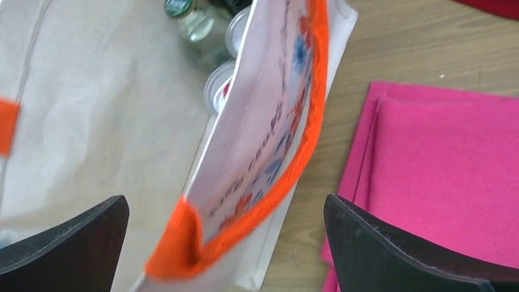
**Question:** Scanning this photo from top to bottom, which of the bottle @ [203, 26] or the orange handle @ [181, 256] do you reach last?
(A) the orange handle
(B) the bottle
**Answer:** (A)

**Question:** To set a cup down right next to the orange handle, which side of the image should it go on, left or right?
(A) right
(B) left
**Answer:** (B)

**Question:** To reach the orange handle from the image centre, should the gripper move away from or towards the image's right edge?
(A) away from
(B) towards
**Answer:** (A)

